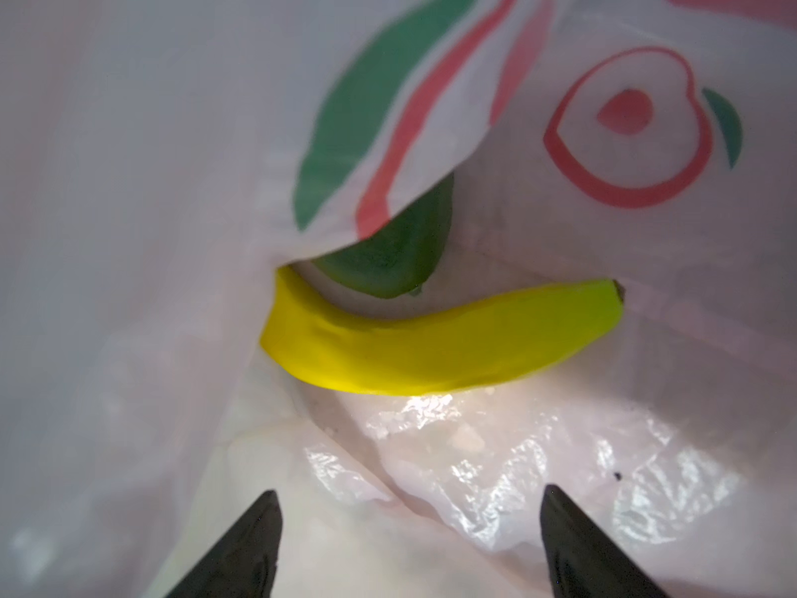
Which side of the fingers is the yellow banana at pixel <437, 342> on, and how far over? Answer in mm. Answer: Right: 14 mm
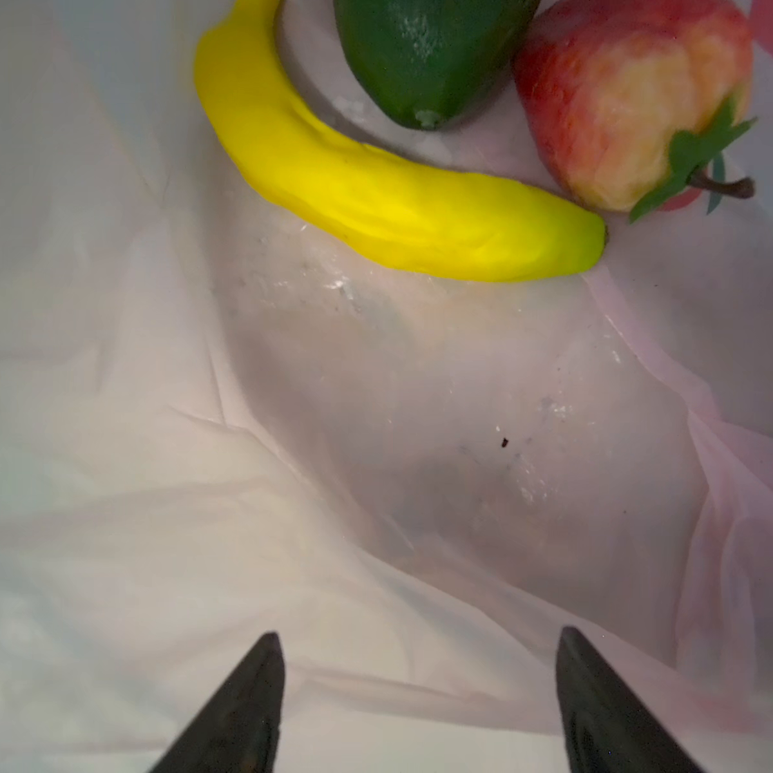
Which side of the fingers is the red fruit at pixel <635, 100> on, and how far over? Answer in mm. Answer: Right: 66 mm
